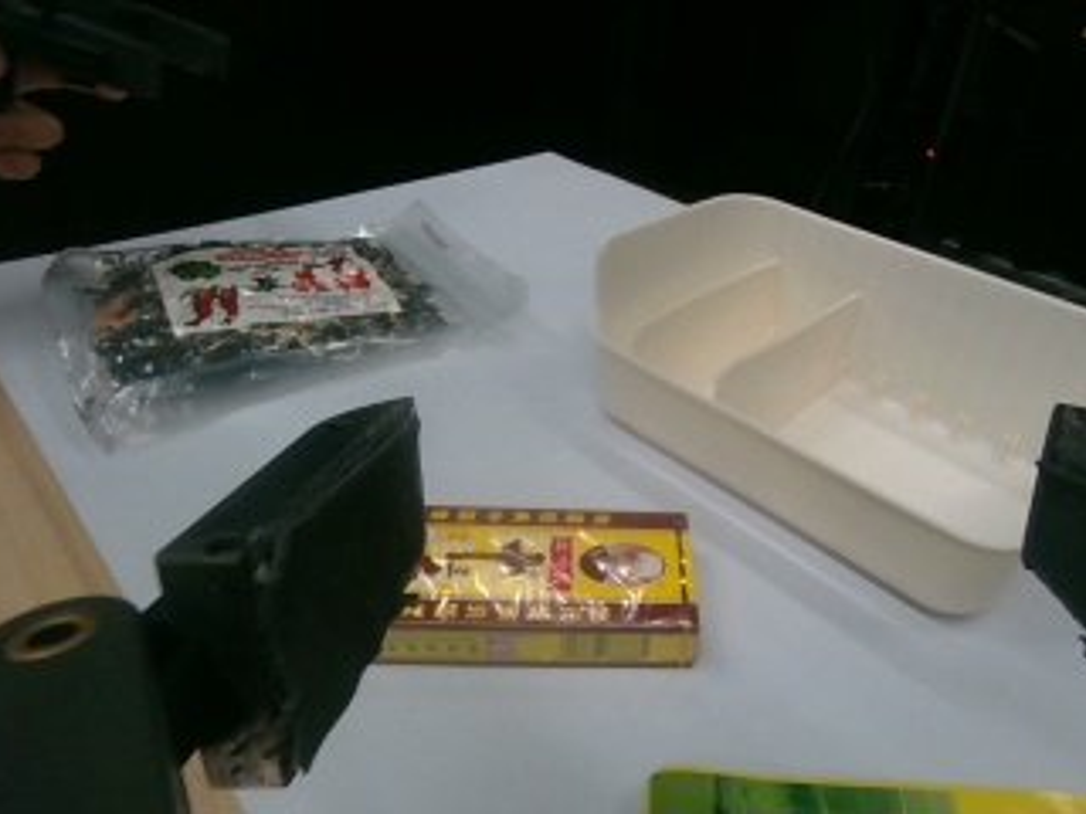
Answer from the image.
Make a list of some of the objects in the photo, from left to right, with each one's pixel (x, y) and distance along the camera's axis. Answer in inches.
clear plastic food package: [154, 340], 14.7 in
yellow box: [490, 585], 10.5 in

